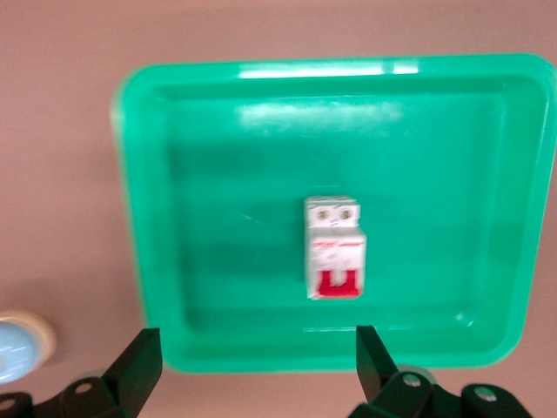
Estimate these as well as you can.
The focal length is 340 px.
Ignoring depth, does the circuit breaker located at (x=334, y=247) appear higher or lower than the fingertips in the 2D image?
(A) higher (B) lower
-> (A)
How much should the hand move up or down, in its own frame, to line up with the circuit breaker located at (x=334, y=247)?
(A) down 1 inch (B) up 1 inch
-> (B)
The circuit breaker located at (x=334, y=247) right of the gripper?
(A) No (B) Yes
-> (B)
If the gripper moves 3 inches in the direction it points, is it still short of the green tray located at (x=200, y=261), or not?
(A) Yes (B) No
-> (A)
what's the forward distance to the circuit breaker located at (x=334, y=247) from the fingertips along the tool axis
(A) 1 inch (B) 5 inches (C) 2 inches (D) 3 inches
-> (D)
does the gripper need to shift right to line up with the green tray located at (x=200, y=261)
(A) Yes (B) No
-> (B)
